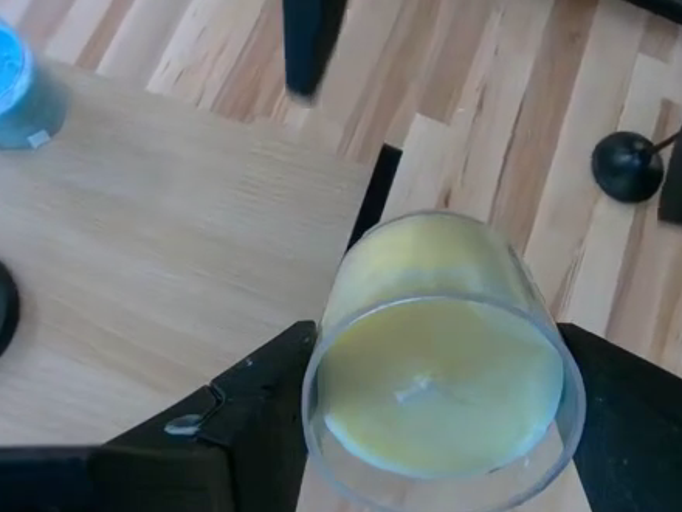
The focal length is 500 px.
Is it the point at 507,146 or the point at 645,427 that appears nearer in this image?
the point at 645,427

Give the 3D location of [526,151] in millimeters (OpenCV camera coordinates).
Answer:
(170, -96, 449)

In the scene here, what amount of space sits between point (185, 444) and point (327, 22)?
0.088 m

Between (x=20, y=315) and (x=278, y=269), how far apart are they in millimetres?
127

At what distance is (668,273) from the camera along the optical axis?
428 mm

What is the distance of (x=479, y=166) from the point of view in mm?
444

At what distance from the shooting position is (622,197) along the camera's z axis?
1.429 ft

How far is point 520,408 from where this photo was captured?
0.090m

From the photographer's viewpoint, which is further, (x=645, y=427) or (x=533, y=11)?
(x=533, y=11)

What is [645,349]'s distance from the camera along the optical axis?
0.413 m

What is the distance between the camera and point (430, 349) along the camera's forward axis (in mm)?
87

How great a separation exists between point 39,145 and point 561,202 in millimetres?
392

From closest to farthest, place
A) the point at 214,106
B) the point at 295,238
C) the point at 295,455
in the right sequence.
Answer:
the point at 295,455 → the point at 295,238 → the point at 214,106

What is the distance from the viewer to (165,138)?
0.282 metres

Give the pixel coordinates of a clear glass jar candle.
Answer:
[434,365]

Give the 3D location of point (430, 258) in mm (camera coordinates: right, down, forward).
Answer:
(17, 0, 93)

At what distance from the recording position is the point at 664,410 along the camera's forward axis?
63mm

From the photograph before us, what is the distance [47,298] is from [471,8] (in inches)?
17.09
